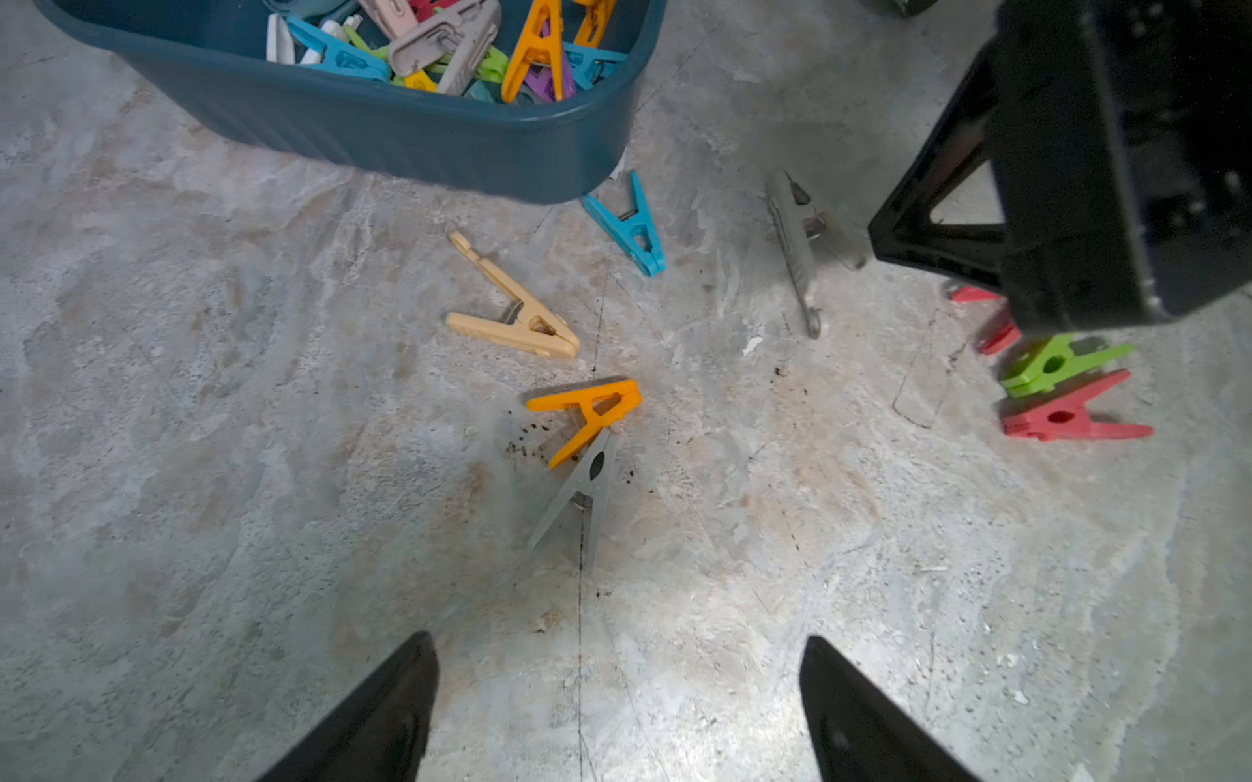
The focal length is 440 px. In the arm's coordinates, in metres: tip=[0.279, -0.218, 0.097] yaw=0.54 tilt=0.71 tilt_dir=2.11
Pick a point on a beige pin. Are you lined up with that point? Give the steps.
Beige pin: pixel (532, 330)
Where the gripper would land, going straight down: (617, 582)
Offset right in the image ≈ -0.037 m
Offset up in the image ≈ 0.099 m
Image right, in the arm's axes = (cos(yaw), sin(yaw)) = (cos(0.54), sin(0.54)) = (0.858, 0.514)
Image up, in the arm's axes = (-sin(yaw), cos(yaw)) = (-0.514, 0.858)
Move = offset right × image right + offset up × image up = -0.037 × (0.858, 0.514) + 0.099 × (-0.514, 0.858) = (-0.083, 0.066) m
New position = tip + move = (0.279, -0.218) + (-0.083, 0.066) = (0.196, -0.152) m
Distance to move = √((-0.083)² + 0.066²) = 0.106 m
Lined up (within 0.02 m)? 0.106 ≥ 0.02, so no
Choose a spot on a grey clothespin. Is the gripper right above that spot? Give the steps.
Grey clothespin: pixel (593, 474)
Where the gripper would land, going straight down: (617, 582)
Offset right in the image ≈ -0.009 m
Offset up in the image ≈ 0.041 m
Image right, in the arm's axes = (cos(yaw), sin(yaw)) = (cos(0.54), sin(0.54)) = (0.858, 0.514)
Image up, in the arm's axes = (-sin(yaw), cos(yaw)) = (-0.514, 0.858)
Move = offset right × image right + offset up × image up = -0.009 × (0.858, 0.514) + 0.041 × (-0.514, 0.858) = (-0.029, 0.031) m
New position = tip + move = (0.279, -0.218) + (-0.029, 0.031) = (0.250, -0.187) m
Distance to move = √((-0.029)² + 0.031²) = 0.042 m
Lined up (within 0.02 m)? 0.042 ≥ 0.02, so no
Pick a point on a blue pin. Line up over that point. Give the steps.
Blue pin: pixel (636, 223)
Where the gripper would land, going straight down: (617, 582)
Offset right in the image ≈ 0.010 m
Offset up in the image ≈ 0.148 m
Image right, in the arm's axes = (cos(yaw), sin(yaw)) = (cos(0.54), sin(0.54)) = (0.858, 0.514)
Image up, in the arm's axes = (-sin(yaw), cos(yaw)) = (-0.514, 0.858)
Move = offset right × image right + offset up × image up = 0.010 × (0.858, 0.514) + 0.148 × (-0.514, 0.858) = (-0.067, 0.132) m
New position = tip + move = (0.279, -0.218) + (-0.067, 0.132) = (0.212, -0.086) m
Distance to move = √((-0.067)² + 0.132²) = 0.148 m
Lined up already (within 0.02 m)? 0.148 ≥ 0.02, so no
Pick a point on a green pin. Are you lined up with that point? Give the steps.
Green pin: pixel (1050, 365)
Where the gripper would land, going straight down: (617, 582)
Offset right in the image ≈ 0.192 m
Offset up in the image ≈ 0.085 m
Image right, in the arm's axes = (cos(yaw), sin(yaw)) = (cos(0.54), sin(0.54)) = (0.858, 0.514)
Image up, in the arm's axes = (-sin(yaw), cos(yaw)) = (-0.514, 0.858)
Move = offset right × image right + offset up × image up = 0.192 × (0.858, 0.514) + 0.085 × (-0.514, 0.858) = (0.121, 0.172) m
New position = tip + move = (0.279, -0.218) + (0.121, 0.172) = (0.400, -0.046) m
Distance to move = √(0.121² + 0.172²) = 0.210 m
Lined up (within 0.02 m)? 0.210 ≥ 0.02, so no
